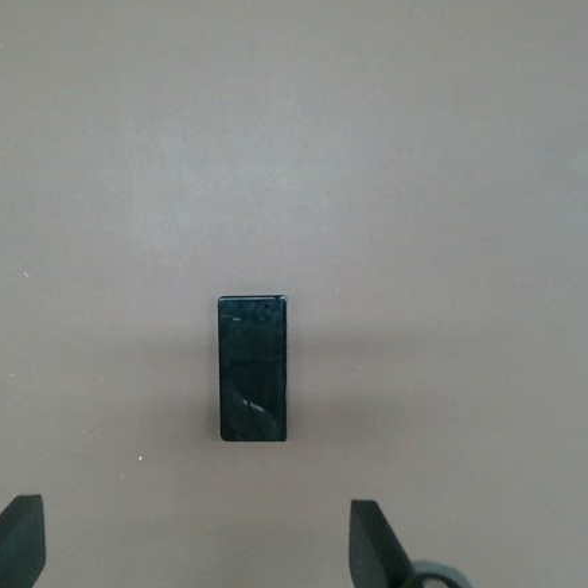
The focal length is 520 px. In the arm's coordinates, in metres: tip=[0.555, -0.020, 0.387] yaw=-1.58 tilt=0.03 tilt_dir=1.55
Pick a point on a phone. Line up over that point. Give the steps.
Phone: pixel (252, 320)
Where the gripper would land: (235, 337)
Gap right in the image ≈ 0.019 m
Gap up in the image ≈ 0.017 m
Image right, in the arm's axes = (cos(yaw), sin(yaw)) = (cos(-1.58), sin(-1.58)) = (-0.009, -1.000)
Image up, in the arm's axes = (-sin(yaw), cos(yaw)) = (1.000, -0.009)
Move = gap right · image right + gap up · image up = 0.019 · (-0.009, -1.000) + 0.017 · (1.000, -0.009) = (0.017, -0.019) m
Goal = tip + move = (0.555, -0.020) + (0.017, -0.019) = (0.572, -0.039) m
Length of the move = √(0.017² + (-0.019)²) = 0.025 m
Lined up before the move (within 0.02 m)? 0.025 ≥ 0.02, so no
